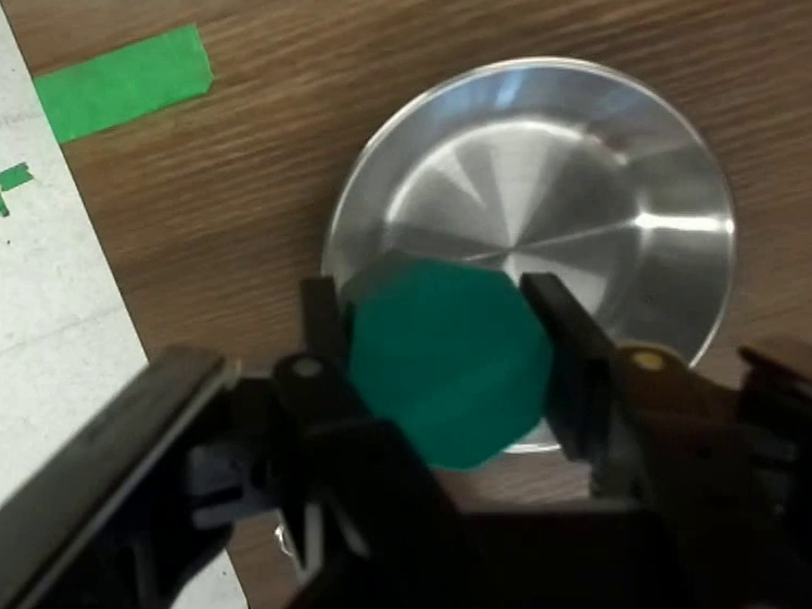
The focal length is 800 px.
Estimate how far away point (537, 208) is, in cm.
28.1
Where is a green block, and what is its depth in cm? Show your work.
Pixel: (451, 366)
Edge pixels: (447, 469), (450, 262)
Size in pixels = √((450 - 447)² + (469 - 262)²) = 207 px
True size ≈ 4.1 cm
Distance from the camera = focal length · true size / size in pixels = 800 · 4.1 / 207 = 15.8 cm
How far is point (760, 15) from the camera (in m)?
0.27
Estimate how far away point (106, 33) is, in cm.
27.5
